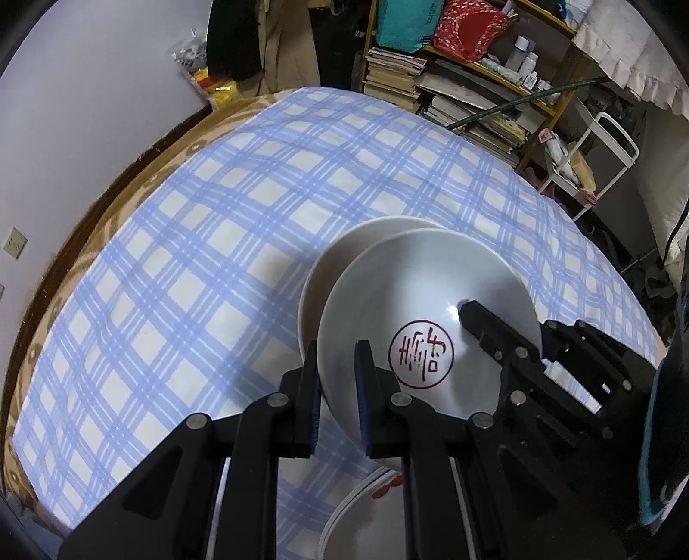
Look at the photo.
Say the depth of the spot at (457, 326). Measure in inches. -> roughly 5.8 in
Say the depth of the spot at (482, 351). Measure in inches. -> roughly 5.4 in
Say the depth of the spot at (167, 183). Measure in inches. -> roughly 9.8 in
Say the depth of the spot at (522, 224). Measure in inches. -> roughly 10.3 in
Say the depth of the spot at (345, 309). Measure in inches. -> roughly 4.6 in
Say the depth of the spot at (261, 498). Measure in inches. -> roughly 1.6 in
